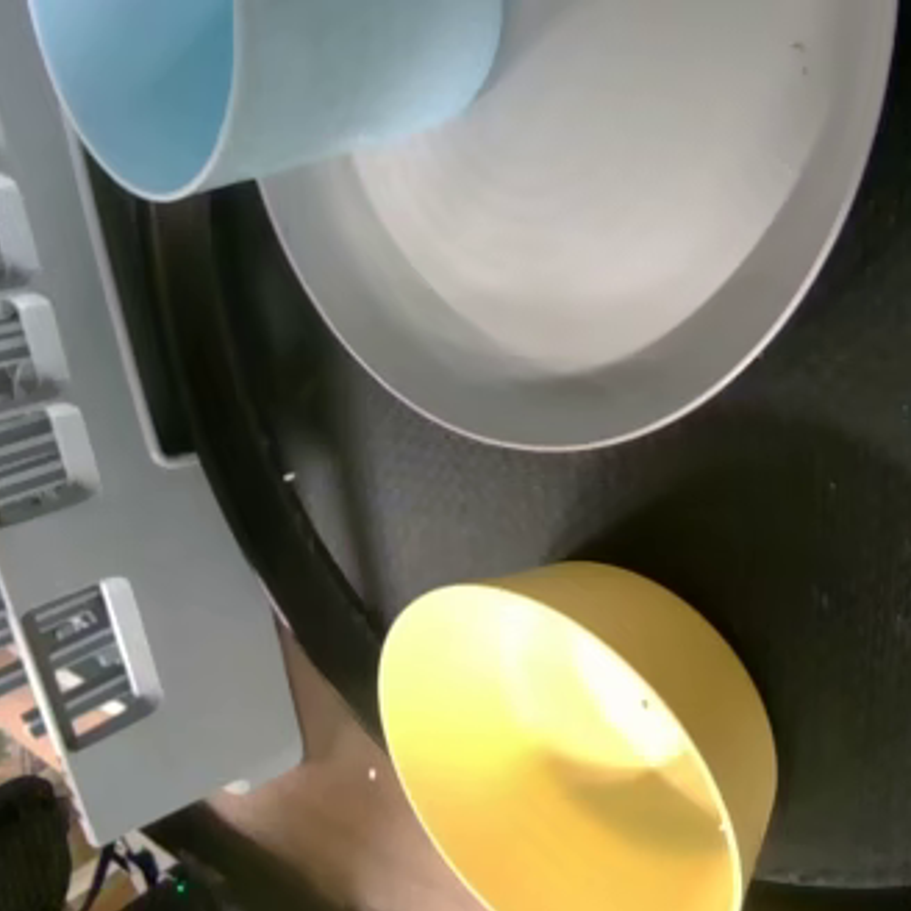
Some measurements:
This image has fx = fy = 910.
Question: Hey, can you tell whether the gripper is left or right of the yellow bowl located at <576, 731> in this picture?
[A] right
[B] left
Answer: [B]

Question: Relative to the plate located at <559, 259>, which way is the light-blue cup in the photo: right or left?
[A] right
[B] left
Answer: [B]

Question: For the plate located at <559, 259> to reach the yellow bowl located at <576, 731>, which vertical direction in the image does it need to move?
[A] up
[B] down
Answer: [B]

